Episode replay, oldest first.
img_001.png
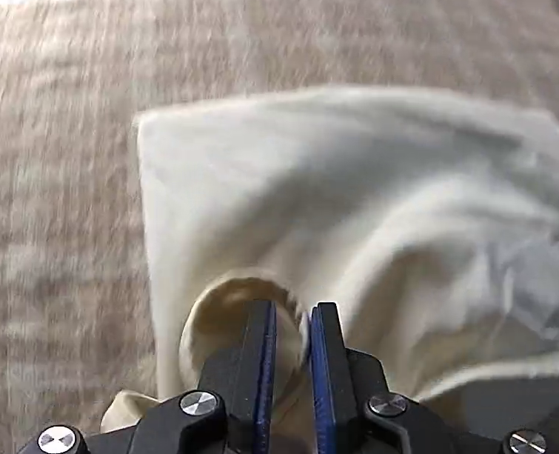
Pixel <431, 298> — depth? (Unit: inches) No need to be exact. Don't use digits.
six inches
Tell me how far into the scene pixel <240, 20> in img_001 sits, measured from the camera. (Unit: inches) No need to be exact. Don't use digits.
nine inches
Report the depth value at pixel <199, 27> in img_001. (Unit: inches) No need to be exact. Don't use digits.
nine inches
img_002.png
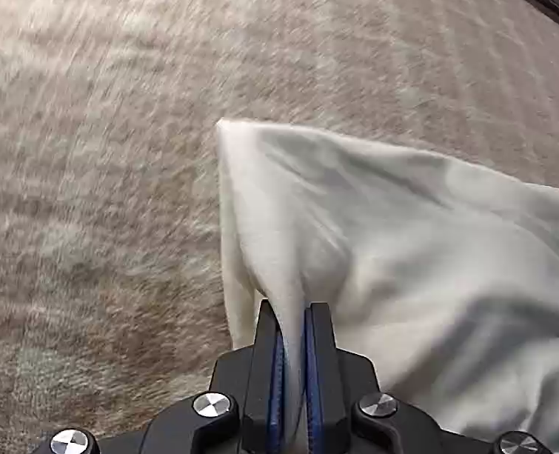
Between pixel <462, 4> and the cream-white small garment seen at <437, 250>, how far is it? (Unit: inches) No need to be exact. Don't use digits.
eleven inches
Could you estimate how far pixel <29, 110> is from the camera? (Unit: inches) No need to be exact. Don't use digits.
six inches
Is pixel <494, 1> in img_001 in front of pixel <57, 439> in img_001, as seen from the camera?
no
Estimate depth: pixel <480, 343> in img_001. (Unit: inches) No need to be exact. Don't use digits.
six inches
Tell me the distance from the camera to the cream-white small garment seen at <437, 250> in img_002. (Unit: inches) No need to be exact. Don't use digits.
seven inches
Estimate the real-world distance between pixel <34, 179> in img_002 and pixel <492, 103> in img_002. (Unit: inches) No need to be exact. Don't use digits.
ten inches
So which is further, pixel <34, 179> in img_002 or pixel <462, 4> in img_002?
pixel <462, 4> in img_002
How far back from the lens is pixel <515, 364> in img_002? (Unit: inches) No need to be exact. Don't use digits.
six inches
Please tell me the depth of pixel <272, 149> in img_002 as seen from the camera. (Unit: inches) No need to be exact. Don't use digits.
seven inches
